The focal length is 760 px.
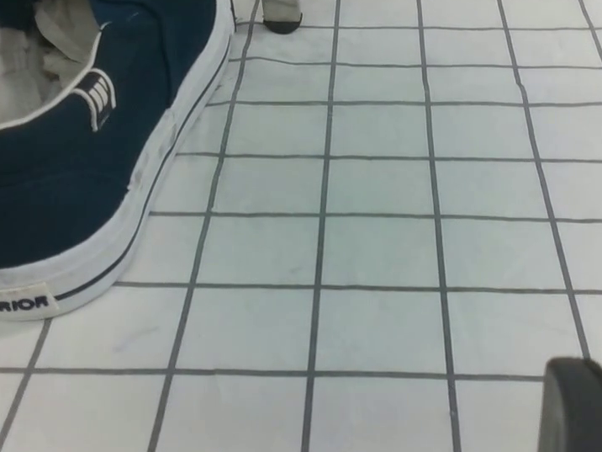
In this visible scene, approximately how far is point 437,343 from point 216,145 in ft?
0.582

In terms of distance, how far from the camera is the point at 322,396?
303 mm

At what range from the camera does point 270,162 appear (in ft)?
1.354

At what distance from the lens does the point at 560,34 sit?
49.8 centimetres

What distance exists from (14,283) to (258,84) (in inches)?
8.03

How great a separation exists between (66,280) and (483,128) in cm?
23.7

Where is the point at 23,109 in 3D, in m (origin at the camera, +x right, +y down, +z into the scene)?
(-0.137, -0.057, 0.392)

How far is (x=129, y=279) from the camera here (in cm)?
35.5

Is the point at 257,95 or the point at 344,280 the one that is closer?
the point at 344,280

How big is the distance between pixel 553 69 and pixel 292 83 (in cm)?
16.3

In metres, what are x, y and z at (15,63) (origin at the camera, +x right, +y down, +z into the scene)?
(-0.138, -0.079, 0.386)

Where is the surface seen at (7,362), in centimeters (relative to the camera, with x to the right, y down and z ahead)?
(-12.1, 5.6, 32.5)

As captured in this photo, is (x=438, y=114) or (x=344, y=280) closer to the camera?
(x=344, y=280)

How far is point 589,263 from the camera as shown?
0.348 meters

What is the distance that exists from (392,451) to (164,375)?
0.321 feet

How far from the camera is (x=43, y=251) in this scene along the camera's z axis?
1.058 ft

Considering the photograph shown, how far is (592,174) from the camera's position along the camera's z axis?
0.395m

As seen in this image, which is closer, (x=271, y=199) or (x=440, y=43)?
(x=271, y=199)

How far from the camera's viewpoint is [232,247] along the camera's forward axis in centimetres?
36.7

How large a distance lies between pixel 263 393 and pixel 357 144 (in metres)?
0.168

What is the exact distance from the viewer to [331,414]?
29.6 cm
